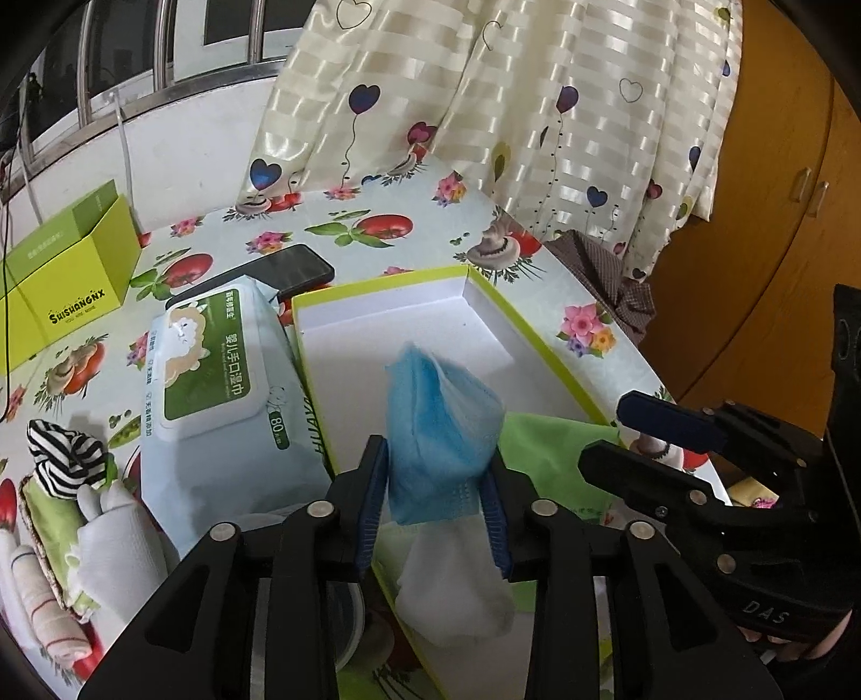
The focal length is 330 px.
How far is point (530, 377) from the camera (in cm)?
24.0
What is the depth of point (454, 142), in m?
0.442
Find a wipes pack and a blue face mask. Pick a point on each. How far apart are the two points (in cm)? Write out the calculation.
Wipes pack: at (231, 443), depth: about 12.2 cm
Blue face mask: at (444, 417), depth: about 10.4 cm
Difference in the image plane: about 9.2 cm
Depth difference = 12.2 - 10.4 = 1.8 cm
Total distance = sqrt(difference in the image plane^2 + depth difference^2) = sqrt(9.2^2 + 1.8^2) = 9.4 cm
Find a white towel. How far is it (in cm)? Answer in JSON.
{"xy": [456, 599], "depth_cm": 9.3}
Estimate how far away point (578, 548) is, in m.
0.060
